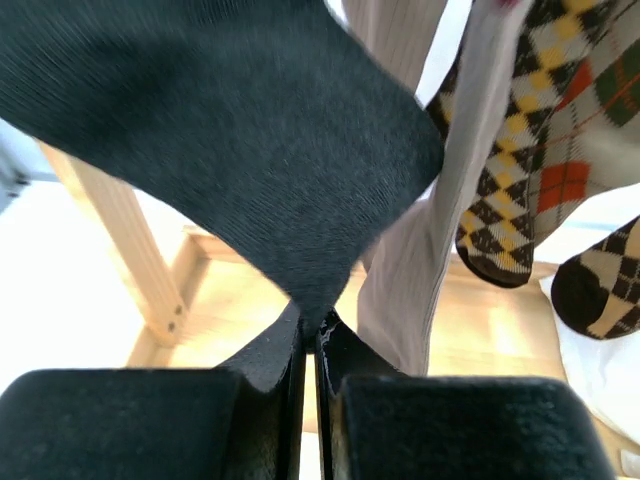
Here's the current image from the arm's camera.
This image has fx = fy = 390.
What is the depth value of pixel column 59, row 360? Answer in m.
It's 0.419 meters away.
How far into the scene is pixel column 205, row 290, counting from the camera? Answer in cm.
Its depth is about 47.7 centimeters.
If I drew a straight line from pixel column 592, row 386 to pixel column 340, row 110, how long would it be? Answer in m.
Around 0.422 meters, point to point.
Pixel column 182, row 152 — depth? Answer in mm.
Somewhere near 88 millimeters.
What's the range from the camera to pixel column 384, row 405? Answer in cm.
That's 3.2 centimeters.
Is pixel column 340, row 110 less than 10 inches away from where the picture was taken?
Yes.
